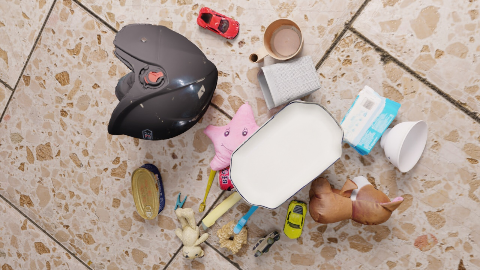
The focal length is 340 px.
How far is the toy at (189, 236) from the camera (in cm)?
93.4
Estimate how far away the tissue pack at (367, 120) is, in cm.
77.5
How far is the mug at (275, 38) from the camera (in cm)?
76.6
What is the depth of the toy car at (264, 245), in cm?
90.1
